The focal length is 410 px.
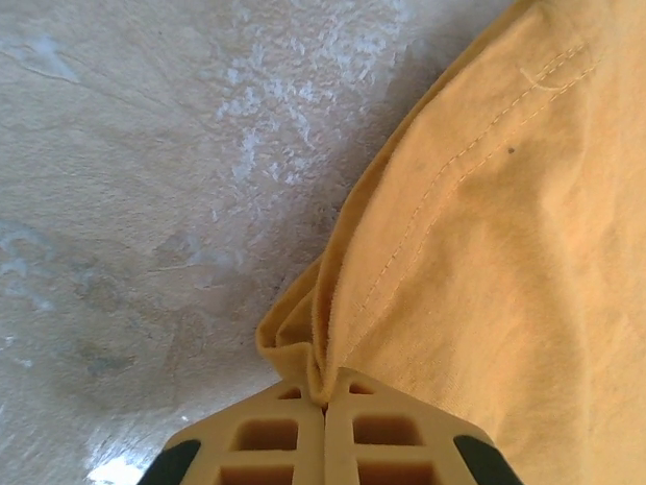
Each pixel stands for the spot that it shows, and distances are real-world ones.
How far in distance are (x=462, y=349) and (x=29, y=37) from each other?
0.12 meters

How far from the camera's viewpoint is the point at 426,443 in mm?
62

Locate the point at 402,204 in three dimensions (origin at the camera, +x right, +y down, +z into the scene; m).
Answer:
(0.019, -0.009, 0.099)

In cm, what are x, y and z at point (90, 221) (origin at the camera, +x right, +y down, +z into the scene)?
(-4.8, -0.4, 8.2)

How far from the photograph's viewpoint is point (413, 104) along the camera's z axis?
0.11 meters

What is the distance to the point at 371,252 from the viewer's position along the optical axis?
9.6 centimetres

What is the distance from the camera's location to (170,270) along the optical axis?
90 millimetres

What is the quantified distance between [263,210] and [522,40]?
0.264 feet

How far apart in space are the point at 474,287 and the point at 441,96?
51 millimetres

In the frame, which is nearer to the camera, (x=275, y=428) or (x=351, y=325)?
(x=275, y=428)

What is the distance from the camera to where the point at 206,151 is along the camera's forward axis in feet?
0.30

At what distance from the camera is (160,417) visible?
0.09 meters

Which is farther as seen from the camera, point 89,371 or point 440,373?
point 440,373

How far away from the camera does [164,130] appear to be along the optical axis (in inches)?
3.37

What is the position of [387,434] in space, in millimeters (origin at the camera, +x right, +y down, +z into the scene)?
(12, 34, 73)

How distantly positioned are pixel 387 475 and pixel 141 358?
0.06 meters

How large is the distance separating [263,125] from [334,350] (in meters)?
0.05

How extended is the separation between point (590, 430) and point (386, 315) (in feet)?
0.33

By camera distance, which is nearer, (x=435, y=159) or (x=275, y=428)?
(x=275, y=428)

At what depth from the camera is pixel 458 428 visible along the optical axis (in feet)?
0.21

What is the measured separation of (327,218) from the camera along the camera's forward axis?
0.10m
